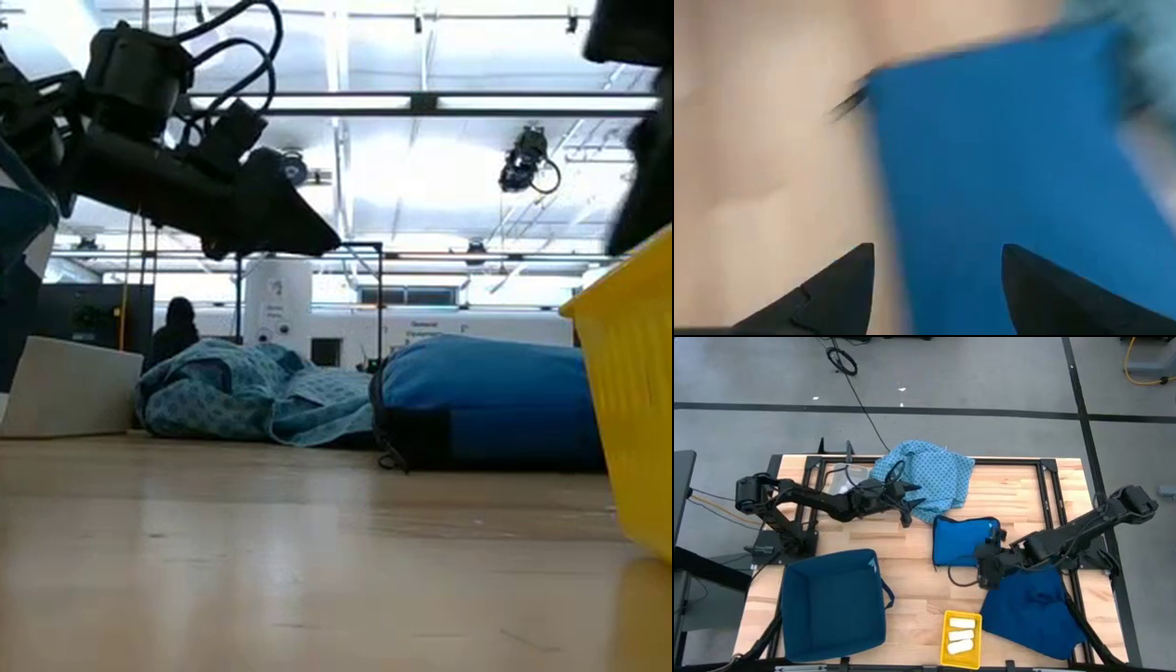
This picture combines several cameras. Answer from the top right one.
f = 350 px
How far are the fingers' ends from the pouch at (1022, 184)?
8.0 cm
